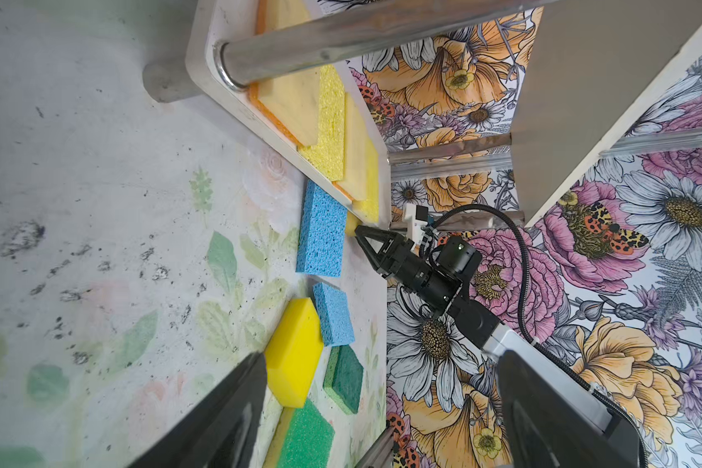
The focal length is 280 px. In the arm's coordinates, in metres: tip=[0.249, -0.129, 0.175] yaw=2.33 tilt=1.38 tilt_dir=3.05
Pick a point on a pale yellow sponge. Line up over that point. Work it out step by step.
Pale yellow sponge: at (323, 154)
Where the gripper would land: (44, 342)
Error right in the picture ≈ 0.136 m
Error up in the picture ≈ 0.143 m
Picture right, in the arm's axes = (cos(yaw), sin(yaw)) = (cos(2.33), sin(2.33)) = (-0.688, 0.725)
Picture up, in the arm's axes = (-sin(yaw), cos(yaw)) = (-0.725, -0.688)
Move = error right × picture right + error up × picture up = 0.136 × (-0.688, 0.725) + 0.143 × (-0.725, -0.688) = (-0.197, 0.000) m
New position = tip + move = (0.249, -0.129) + (-0.197, 0.000) = (0.052, -0.129) m
Distance to move = √((-0.197)² + 0.000²) = 0.197 m
Lined up before moving (within 0.02 m)? 0.197 ≥ 0.02, so no
